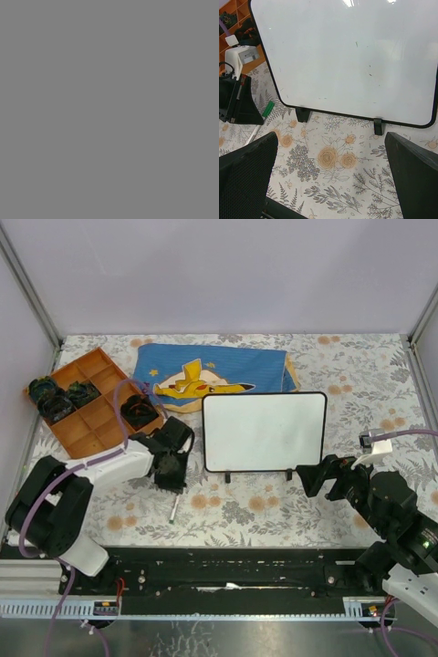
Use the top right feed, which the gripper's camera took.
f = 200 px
Along the viewing direction, how far away is the whiteboard at (352, 55) (centimeters)? Roughly is fine.
Answer:
28 centimeters
Please report the left/right offset of the whiteboard at (352, 55) from the gripper. Answer in centimeters. Roughly is fine.
Answer:
3 centimeters to the right
